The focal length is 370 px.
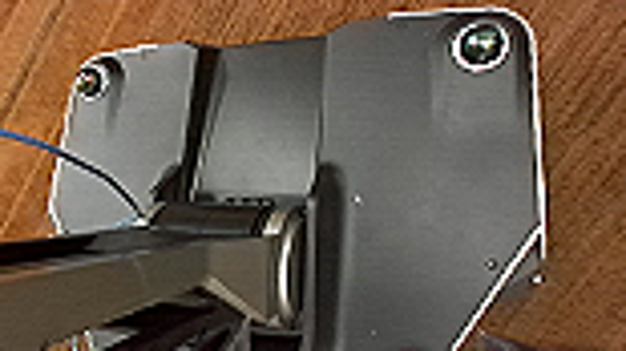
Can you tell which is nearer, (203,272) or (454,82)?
(203,272)

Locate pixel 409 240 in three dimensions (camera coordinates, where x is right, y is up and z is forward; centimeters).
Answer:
(10.1, -6.8, 38.2)

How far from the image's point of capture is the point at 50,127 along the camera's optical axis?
924 mm

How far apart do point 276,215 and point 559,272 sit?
1.664 ft

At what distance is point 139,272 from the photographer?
197mm

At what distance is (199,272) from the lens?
0.254m

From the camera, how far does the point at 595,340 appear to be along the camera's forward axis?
569mm

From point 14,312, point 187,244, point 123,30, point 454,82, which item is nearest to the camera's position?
point 14,312

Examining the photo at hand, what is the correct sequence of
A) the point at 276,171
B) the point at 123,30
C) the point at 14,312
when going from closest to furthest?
the point at 14,312
the point at 276,171
the point at 123,30

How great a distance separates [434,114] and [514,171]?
0.099 m

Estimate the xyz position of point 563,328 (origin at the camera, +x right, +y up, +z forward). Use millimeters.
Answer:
(400, -246, 586)

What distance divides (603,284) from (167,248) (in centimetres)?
65.7

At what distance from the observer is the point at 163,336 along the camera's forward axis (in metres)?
0.234

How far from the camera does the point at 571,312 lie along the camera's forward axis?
0.584 m

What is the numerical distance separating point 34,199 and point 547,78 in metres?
1.172

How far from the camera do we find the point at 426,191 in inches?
15.22

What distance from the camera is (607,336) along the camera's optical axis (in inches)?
22.25

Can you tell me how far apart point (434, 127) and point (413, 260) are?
0.143 meters

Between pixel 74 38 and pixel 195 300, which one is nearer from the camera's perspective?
pixel 195 300

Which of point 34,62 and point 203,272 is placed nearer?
point 203,272

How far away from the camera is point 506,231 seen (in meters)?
0.362

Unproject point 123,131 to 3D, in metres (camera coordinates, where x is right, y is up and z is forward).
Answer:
(-0.274, 0.064, 0.523)

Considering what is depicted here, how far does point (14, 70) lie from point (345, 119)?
3.391 ft
